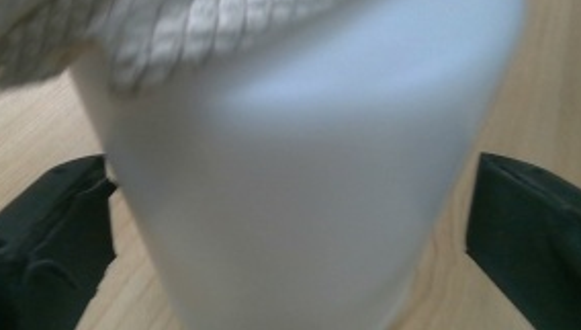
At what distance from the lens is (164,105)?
0.06 meters

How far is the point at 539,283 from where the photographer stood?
0.243ft

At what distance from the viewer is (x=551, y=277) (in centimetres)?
7.2

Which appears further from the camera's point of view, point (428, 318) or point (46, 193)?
point (428, 318)

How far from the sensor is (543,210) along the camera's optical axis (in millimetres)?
74

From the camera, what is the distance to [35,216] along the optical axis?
2.71 inches

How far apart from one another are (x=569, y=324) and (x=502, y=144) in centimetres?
16.3

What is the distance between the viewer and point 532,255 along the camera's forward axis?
7.6cm

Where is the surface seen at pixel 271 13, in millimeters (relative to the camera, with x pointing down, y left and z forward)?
(-21, 3, 61)

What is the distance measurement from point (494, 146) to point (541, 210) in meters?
0.15

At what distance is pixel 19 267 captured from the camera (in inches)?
2.45

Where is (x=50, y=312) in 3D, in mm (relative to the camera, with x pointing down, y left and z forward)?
(25, 40, 71)

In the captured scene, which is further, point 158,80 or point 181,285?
point 181,285

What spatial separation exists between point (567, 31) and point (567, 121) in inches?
3.20

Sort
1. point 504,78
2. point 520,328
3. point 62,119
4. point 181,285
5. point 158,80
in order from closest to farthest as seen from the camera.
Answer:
point 158,80, point 181,285, point 520,328, point 62,119, point 504,78

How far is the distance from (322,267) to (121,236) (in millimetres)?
114

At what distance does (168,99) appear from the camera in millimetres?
58

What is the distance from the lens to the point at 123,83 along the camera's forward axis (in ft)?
0.19

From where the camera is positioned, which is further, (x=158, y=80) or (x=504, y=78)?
(x=504, y=78)

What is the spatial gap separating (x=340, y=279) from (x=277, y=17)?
60 mm

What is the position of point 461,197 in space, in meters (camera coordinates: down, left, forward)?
(0.014, -0.071, 0.196)

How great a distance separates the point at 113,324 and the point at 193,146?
0.401 ft

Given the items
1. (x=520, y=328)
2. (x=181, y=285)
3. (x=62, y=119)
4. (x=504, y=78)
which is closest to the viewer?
(x=181, y=285)
